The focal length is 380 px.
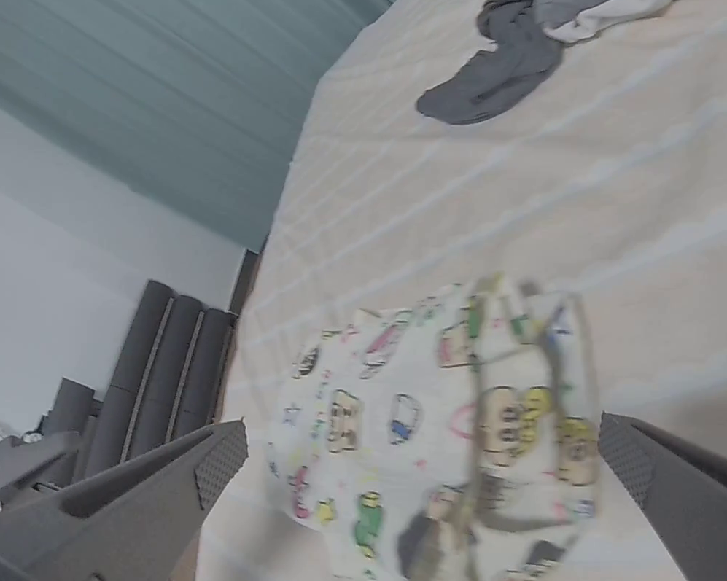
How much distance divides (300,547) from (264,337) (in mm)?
332

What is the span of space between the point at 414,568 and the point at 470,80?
1.347 ft

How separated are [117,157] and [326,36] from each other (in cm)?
133.7

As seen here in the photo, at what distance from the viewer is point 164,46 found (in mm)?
1339

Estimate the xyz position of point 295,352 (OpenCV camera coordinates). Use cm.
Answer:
(-8.8, 8.1, 49.2)

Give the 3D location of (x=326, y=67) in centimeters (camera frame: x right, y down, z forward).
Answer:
(-17.7, -92.7, 142.0)

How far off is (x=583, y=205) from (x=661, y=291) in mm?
87

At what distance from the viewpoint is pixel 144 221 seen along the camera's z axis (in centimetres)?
197.1

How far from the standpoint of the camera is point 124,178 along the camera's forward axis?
195.0 centimetres

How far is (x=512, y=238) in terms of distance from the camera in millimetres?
274

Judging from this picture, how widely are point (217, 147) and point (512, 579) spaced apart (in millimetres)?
2039

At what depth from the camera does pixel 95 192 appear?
5.933ft

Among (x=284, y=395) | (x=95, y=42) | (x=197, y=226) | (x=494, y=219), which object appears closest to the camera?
(x=494, y=219)

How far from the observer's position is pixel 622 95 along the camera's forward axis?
0.745 feet

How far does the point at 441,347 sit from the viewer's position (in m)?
0.222

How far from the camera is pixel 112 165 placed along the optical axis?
1.848 meters

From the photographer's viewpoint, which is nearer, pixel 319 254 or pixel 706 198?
pixel 706 198

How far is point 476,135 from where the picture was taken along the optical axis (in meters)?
0.359

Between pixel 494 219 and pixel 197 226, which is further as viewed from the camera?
pixel 197 226

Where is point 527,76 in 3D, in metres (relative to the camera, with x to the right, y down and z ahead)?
(0.157, -0.206, 0.307)

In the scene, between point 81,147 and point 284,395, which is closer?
point 284,395

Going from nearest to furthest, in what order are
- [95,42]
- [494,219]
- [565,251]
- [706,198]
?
[706,198] < [565,251] < [494,219] < [95,42]

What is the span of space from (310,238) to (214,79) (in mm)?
1358
